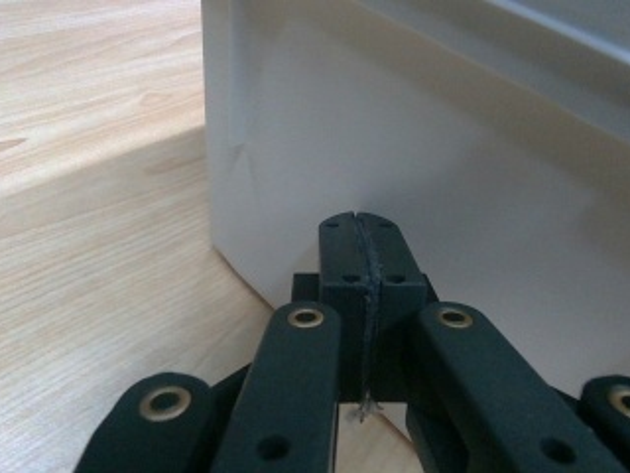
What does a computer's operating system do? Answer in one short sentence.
It manages the computer's hardware and lets other programs run on it.
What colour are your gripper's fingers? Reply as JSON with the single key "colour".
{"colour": "black"}
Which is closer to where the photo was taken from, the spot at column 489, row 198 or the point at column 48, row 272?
the spot at column 489, row 198
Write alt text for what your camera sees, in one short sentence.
A closed robot gripper in front of a pale, upright panel on a light wood-grain surface.
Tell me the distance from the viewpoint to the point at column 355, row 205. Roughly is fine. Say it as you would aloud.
eleven centimetres
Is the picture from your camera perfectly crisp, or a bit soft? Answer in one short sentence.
It's a bit soft, with fine detail looking slightly blurred.
